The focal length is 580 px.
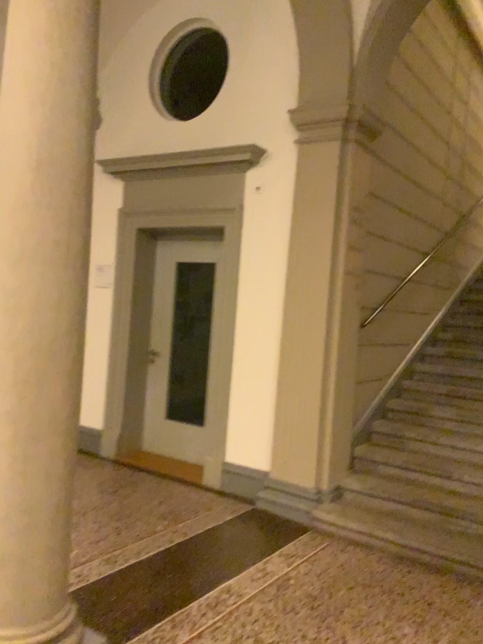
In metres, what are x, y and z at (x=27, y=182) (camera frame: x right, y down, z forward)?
(-0.80, -0.52, 2.14)

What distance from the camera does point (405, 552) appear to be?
11.7ft

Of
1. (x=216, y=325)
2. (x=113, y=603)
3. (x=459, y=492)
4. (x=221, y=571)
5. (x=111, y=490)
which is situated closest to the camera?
(x=113, y=603)

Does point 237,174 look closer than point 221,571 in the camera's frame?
No

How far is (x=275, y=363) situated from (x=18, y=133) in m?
2.80

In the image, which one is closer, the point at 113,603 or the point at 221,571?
the point at 113,603

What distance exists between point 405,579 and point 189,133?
3.69 metres

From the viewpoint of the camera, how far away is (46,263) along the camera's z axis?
7.10 feet

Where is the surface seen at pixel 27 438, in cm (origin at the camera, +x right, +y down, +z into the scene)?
(-81, 44, 217)

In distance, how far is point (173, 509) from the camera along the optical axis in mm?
4059

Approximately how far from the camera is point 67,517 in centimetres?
227

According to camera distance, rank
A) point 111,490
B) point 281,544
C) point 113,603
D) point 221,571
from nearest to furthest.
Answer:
point 113,603, point 221,571, point 281,544, point 111,490

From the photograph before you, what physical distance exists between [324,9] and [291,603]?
379 cm

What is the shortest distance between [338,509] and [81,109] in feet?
10.1

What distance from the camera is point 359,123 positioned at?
413cm

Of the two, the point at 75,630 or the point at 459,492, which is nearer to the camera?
the point at 75,630

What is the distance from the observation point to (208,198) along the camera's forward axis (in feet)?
16.0

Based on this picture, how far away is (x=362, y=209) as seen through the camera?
426cm

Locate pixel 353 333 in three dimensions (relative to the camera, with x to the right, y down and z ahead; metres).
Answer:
(0.85, 0.09, 4.37)

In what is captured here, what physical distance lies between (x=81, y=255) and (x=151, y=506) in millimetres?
2455

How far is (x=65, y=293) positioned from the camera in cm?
220

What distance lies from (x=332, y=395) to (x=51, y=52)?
293 cm

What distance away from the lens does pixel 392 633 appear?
107 inches
